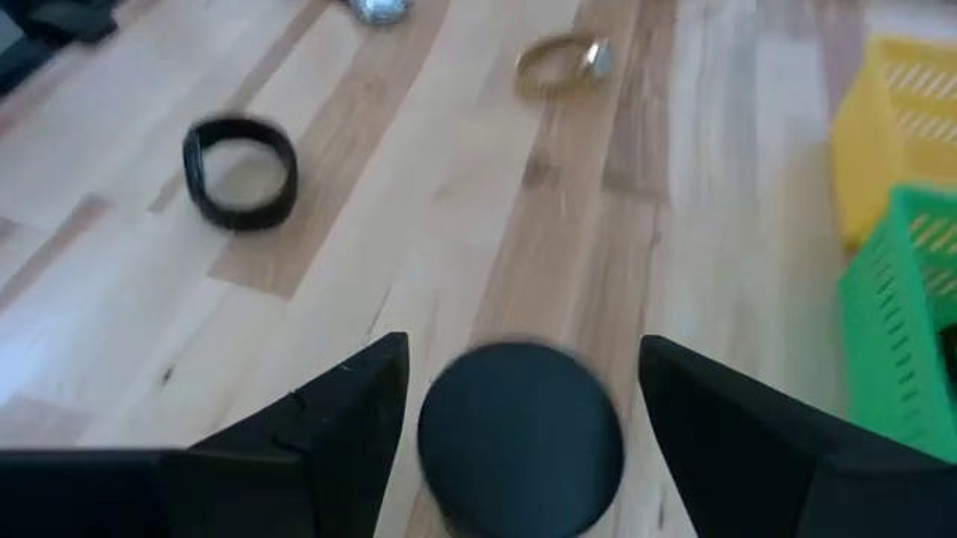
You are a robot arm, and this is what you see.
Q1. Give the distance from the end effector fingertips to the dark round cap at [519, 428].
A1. 1.6 cm

